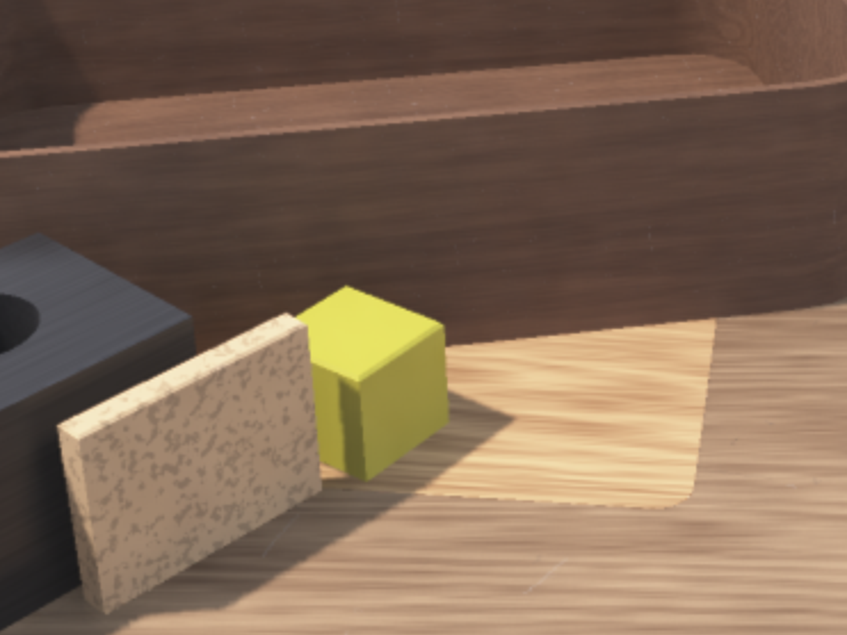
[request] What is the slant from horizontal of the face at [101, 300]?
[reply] 0°
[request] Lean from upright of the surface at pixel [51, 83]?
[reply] 0°
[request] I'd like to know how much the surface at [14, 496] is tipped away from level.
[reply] 90°
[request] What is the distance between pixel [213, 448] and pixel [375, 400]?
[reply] 47 millimeters
